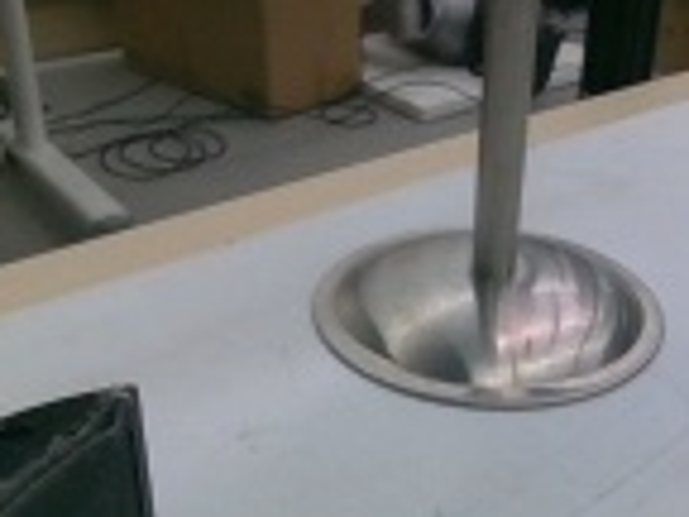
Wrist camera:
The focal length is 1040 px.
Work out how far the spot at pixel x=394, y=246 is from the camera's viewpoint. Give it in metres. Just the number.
0.492

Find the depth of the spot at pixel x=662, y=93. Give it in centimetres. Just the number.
71.5

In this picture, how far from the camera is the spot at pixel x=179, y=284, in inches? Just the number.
18.5

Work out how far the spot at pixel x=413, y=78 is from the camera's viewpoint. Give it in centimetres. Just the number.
265.9

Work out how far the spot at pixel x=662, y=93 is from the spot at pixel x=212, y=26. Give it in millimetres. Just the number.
1895

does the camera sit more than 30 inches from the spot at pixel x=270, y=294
no

